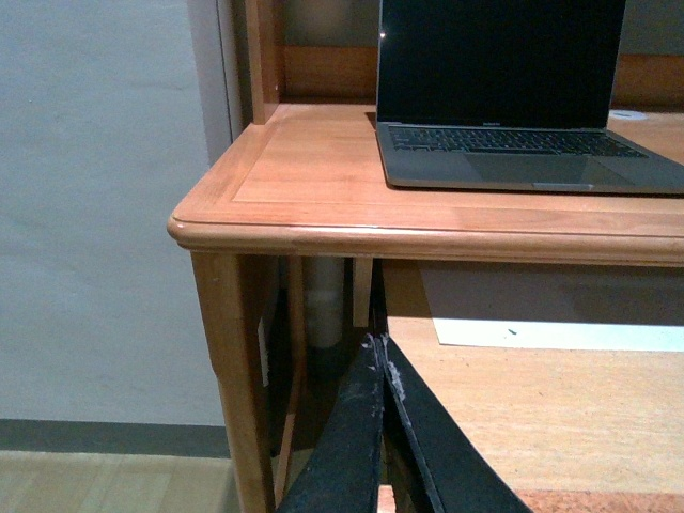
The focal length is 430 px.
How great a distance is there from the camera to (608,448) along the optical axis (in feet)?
0.801

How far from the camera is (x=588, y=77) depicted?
0.542m

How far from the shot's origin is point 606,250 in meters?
0.315

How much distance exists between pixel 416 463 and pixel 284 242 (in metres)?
0.263

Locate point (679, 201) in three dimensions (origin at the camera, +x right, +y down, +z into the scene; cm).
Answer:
(30.2, -5.5, 37.8)

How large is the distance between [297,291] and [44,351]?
0.468 meters

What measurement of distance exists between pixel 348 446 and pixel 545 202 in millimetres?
358

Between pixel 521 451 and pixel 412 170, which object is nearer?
pixel 521 451

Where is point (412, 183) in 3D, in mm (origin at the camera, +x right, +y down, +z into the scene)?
(64, -72, 387)

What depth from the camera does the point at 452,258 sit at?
0.326m

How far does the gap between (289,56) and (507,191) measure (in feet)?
1.551

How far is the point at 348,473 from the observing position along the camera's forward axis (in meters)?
0.062

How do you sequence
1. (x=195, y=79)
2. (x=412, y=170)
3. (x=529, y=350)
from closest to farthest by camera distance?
(x=529, y=350)
(x=412, y=170)
(x=195, y=79)

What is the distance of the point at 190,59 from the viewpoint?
52.7cm

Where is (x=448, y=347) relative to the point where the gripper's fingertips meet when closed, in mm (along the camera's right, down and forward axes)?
(71, 42, 216)

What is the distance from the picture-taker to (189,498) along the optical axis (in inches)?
33.98

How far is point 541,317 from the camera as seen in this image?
1.157 ft

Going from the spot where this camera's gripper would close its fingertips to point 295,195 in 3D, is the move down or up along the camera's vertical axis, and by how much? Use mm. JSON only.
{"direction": "up", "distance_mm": 80}

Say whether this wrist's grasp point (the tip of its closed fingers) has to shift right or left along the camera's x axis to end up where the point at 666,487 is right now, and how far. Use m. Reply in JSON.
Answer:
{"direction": "right", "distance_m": 0.164}

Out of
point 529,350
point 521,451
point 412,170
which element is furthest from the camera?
point 412,170

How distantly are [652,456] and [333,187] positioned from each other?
0.296m

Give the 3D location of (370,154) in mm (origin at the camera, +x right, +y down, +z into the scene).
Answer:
(32, -120, 472)

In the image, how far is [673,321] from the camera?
13.85 inches

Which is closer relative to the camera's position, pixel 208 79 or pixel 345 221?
pixel 345 221

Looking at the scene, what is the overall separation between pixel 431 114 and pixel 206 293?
37.9cm

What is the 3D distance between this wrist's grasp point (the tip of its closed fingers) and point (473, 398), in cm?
20.1

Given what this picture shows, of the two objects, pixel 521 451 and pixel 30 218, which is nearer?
pixel 521 451
